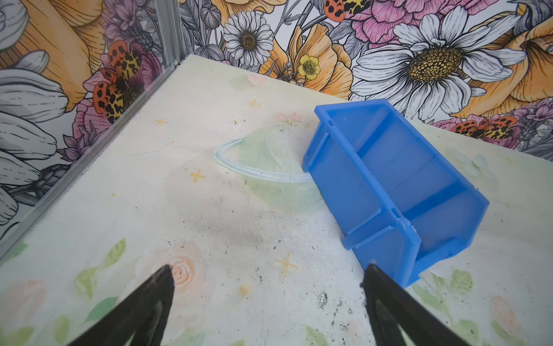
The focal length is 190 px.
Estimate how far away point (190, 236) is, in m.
0.269
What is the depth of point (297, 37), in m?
0.473
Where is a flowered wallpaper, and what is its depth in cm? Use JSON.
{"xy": [81, 59], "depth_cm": 30.7}
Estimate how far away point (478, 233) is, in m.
0.363
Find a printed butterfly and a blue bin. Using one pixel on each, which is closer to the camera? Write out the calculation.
Printed butterfly: at (114, 95), depth ≈ 38.6 cm
Blue bin: at (407, 209), depth ≈ 32.0 cm
Comparison: 32.0 < 38.6
Answer: blue bin
